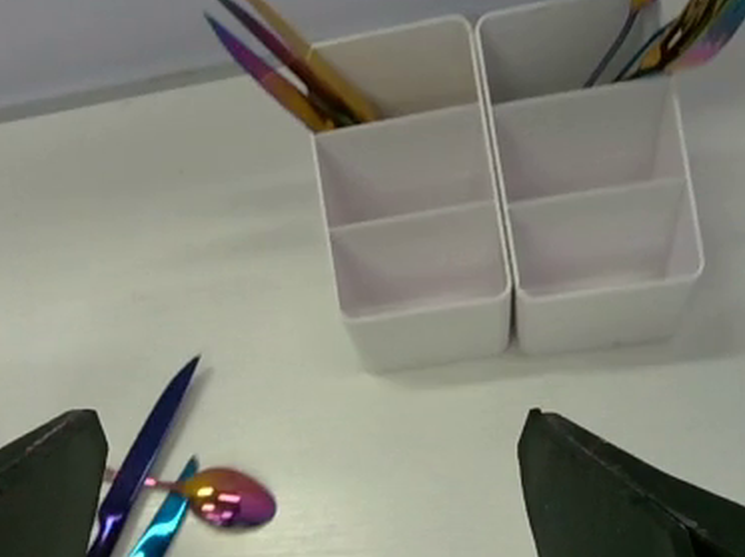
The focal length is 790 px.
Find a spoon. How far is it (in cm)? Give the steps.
Pixel: (222, 496)
Edges: (211, 468), (211, 524)
Span in pixels = 524 - 468 = 56 px
True span ≈ 3.2 cm
Depth = focal length · true span / span in pixels = 790 · 3.2 / 56 = 45.1 cm
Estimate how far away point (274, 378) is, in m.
0.50
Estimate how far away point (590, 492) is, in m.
0.11
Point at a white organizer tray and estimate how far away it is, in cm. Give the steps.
Pixel: (408, 192)
Edges: (382, 32), (437, 363)
Span in pixels = √((437 - 382)² + (363 - 32)²) = 336 px
True span ≈ 19.2 cm
Depth = focal length · true span / span in pixels = 790 · 19.2 / 336 = 45.1 cm
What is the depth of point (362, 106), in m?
0.46
